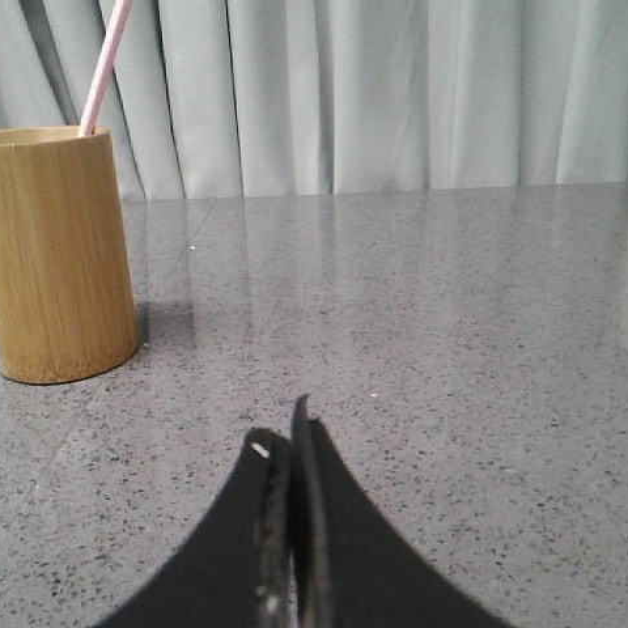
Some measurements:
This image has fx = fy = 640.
Query: From the fingertips, how far forward (along the gripper axis) is the bamboo holder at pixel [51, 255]?
[a] 3.5 in
[b] 8.7 in
[c] 5.5 in
[d] 13.6 in
Result: [b] 8.7 in
Query: How far do I need to slide sideways to line up with the bamboo holder?
[a] 4.7 in to the left
[b] 4.7 in to the right
Result: [a] 4.7 in to the left
